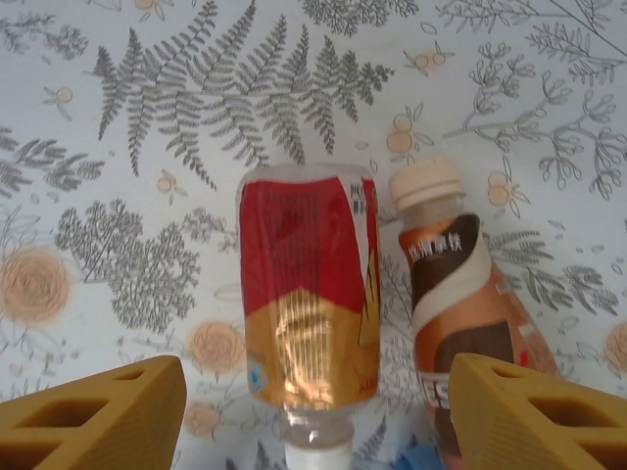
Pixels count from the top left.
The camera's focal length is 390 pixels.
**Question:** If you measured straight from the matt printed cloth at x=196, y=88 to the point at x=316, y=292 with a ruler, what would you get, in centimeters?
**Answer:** 13.2

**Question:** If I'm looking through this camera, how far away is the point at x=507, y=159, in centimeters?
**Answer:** 19.8

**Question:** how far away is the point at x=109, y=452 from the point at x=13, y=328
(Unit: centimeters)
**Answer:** 19.7

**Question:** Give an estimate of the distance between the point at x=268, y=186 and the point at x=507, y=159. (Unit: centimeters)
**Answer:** 13.0

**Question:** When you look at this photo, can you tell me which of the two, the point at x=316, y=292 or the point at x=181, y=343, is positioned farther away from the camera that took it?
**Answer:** point at x=181, y=343

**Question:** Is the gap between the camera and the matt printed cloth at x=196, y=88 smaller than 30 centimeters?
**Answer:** yes

